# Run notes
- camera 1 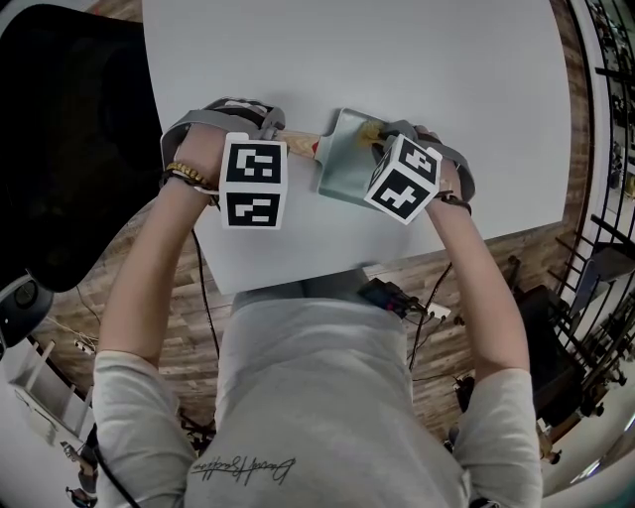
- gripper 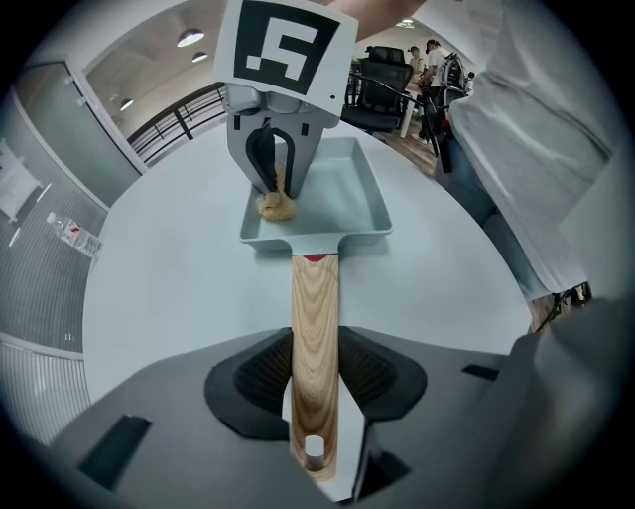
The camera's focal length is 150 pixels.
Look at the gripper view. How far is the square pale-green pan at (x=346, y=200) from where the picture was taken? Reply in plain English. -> The z-distance from the camera to the square pale-green pan at (x=346, y=200) is 205 millimetres.
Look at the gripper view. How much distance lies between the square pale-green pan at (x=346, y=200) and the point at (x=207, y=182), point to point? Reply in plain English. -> The square pale-green pan at (x=346, y=200) and the point at (x=207, y=182) sit about 291 millimetres from each other.
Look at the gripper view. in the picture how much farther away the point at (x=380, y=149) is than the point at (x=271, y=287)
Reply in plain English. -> The point at (x=380, y=149) sits deeper in the scene than the point at (x=271, y=287), by 115 millimetres.
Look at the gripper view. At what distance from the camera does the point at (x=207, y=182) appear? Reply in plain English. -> Looking through the camera, the point at (x=207, y=182) is about 262 millimetres away.
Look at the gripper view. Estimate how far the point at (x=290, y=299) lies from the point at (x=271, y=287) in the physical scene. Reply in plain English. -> The real-world distance between the point at (x=271, y=287) and the point at (x=290, y=299) is approximately 25 millimetres.
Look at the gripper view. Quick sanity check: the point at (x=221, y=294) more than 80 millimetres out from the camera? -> yes
